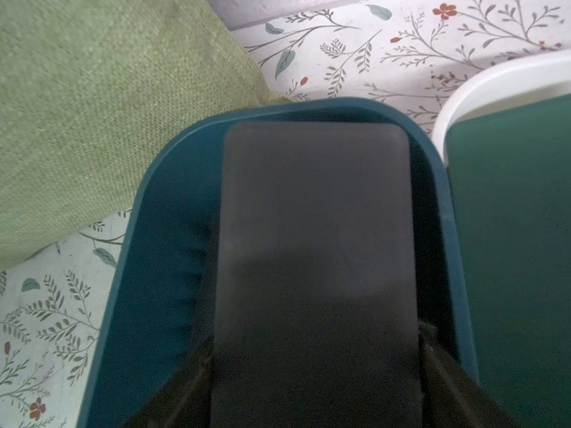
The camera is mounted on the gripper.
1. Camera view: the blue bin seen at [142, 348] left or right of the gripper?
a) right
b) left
b
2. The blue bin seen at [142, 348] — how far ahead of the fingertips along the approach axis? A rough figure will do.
1 inch
